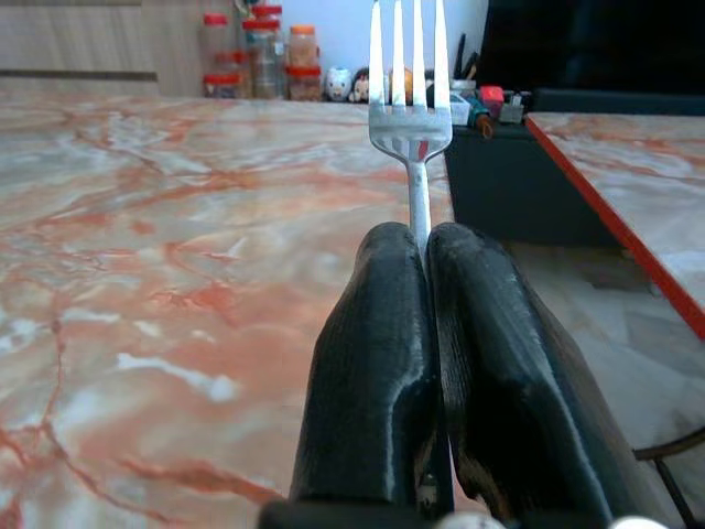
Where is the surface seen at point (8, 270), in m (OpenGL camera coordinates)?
(-0.229, -0.009, -0.296)

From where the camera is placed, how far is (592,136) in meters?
0.608

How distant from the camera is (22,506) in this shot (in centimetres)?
15.9

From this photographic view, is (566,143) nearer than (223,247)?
No

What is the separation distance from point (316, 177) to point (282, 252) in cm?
14.8

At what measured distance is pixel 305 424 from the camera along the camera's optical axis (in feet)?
0.239

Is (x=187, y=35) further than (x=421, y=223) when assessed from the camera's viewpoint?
Yes

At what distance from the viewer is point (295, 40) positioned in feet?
4.366

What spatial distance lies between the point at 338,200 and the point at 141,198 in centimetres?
17.8

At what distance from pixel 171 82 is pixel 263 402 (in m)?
1.158

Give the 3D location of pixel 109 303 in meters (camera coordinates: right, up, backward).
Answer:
(-0.144, -0.027, -0.264)

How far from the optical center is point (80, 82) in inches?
43.93

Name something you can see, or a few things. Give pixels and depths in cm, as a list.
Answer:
- fork [412, 129]: 13.2 cm

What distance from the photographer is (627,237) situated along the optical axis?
0.373 meters

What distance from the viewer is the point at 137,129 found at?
1.959 feet

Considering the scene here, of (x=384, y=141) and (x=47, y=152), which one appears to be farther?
(x=47, y=152)

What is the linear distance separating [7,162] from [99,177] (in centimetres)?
13.3

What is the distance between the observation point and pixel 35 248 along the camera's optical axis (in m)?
0.321
